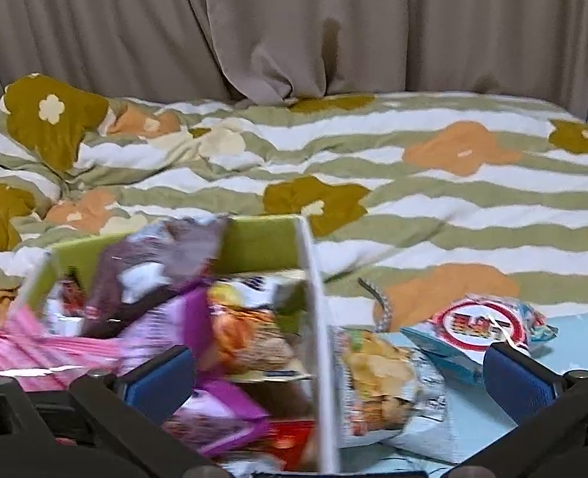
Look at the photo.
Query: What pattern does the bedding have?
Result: It has wavy green and white stripes with large flowers.
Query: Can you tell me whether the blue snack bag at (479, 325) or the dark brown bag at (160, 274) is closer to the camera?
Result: The dark brown bag.
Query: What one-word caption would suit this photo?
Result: Snacks
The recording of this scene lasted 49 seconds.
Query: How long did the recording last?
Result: The recording lasted 49 seconds.
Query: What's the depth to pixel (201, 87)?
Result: Around 142.6cm.
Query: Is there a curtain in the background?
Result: Yes, a grey-brown curtain hangs along the back.
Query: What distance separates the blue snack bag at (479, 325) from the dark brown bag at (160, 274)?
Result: Around 24.3cm.
